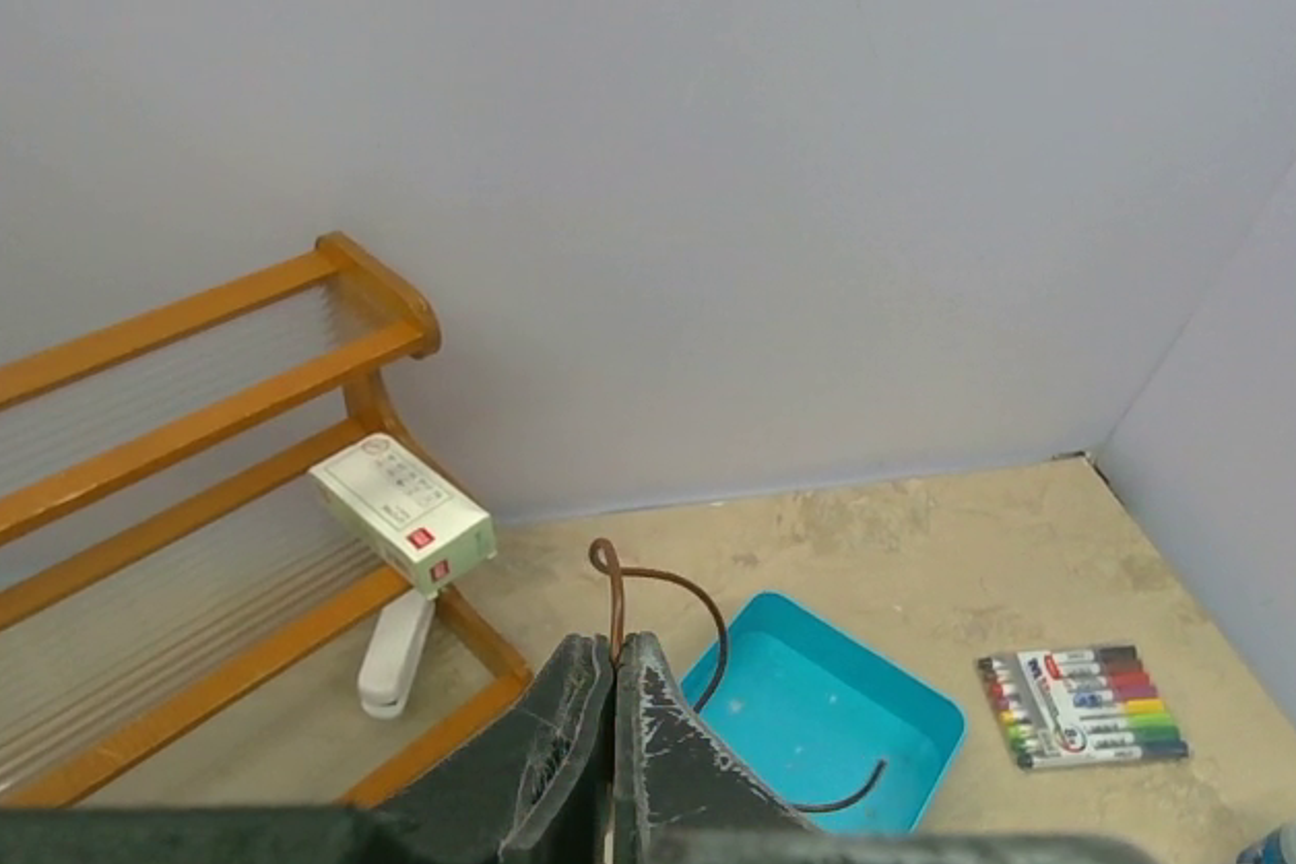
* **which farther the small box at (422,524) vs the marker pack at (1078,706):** marker pack
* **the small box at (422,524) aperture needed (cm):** 5.8
